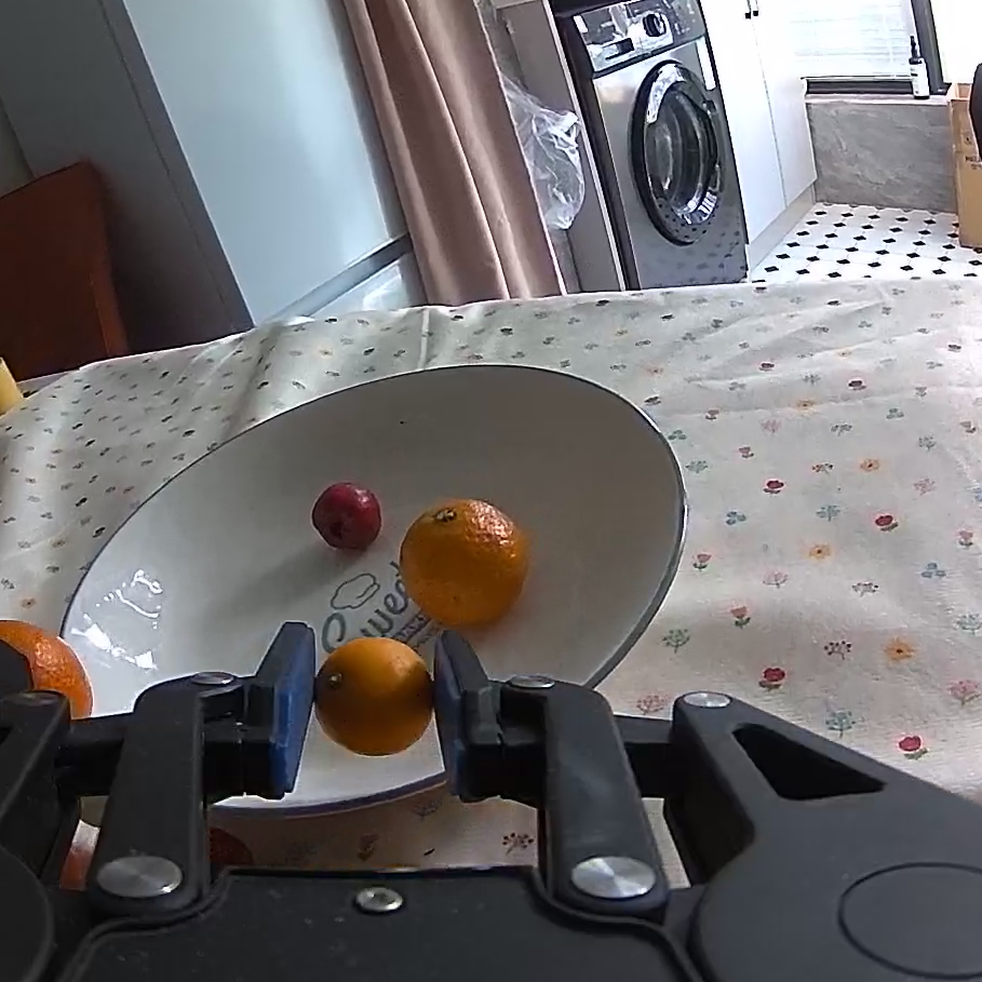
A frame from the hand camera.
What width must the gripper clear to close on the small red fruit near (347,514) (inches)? 1.0 inches
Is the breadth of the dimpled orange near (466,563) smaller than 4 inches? Yep
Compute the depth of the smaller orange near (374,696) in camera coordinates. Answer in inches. I'd estimate 4.7 inches.
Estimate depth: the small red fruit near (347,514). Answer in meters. Its depth is about 0.289 meters.
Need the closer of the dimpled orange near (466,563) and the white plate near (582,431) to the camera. Going with the dimpled orange.
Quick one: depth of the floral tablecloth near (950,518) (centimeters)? Around 20.9 centimeters.
